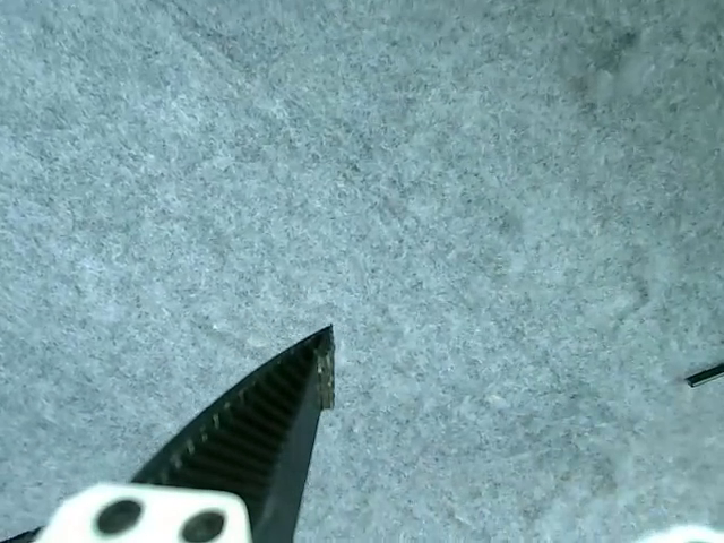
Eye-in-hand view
Tell which is farther away: the point at (293, 145) or the point at (137, 438).

The point at (137, 438)

The point at (519, 437) closer than 700 millimetres to the lens?

Yep

From this vantage point, how far off is the point at (703, 145), in mm?

223 millimetres

how far away is the point at (75, 460) from the camera in this shot
Use mm.

249 millimetres

How far from the camera would you say the point at (689, 243) is, in mm?

238 millimetres

From the camera, how far is the point at (373, 454), in mm?

262 millimetres

